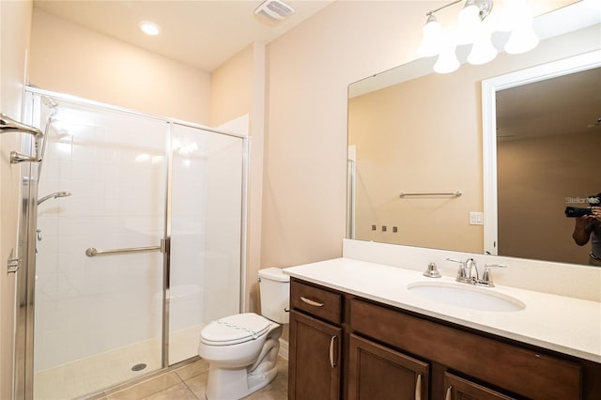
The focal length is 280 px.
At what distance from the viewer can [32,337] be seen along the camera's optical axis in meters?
1.63

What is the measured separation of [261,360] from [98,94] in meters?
2.55

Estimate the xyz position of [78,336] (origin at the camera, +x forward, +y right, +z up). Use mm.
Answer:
(2088, -1651, -1016)

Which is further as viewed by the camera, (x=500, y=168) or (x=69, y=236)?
(x=69, y=236)

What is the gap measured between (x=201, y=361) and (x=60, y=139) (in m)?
1.94

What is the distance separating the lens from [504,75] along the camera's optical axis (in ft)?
4.34

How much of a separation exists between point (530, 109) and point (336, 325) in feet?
4.31

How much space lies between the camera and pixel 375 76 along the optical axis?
177cm

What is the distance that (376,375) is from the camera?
1.13 m

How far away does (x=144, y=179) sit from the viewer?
2359 mm

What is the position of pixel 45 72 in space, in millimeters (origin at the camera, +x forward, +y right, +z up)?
(2180, -1979, 987)

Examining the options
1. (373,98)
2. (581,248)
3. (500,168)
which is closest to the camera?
(581,248)

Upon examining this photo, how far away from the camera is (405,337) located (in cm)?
105

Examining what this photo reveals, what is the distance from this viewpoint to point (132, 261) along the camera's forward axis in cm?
234

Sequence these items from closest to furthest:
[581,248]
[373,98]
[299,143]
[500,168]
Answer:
[581,248] → [500,168] → [373,98] → [299,143]

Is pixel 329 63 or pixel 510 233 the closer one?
pixel 510 233

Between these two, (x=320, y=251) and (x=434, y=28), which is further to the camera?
(x=320, y=251)

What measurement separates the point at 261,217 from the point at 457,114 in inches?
69.3

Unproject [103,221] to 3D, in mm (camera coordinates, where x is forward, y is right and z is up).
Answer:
(2203, -1543, -166)

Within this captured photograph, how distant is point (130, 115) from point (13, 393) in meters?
1.75

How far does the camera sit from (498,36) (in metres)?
1.33

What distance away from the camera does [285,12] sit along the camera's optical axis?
2121 mm

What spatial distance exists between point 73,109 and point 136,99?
0.79 metres
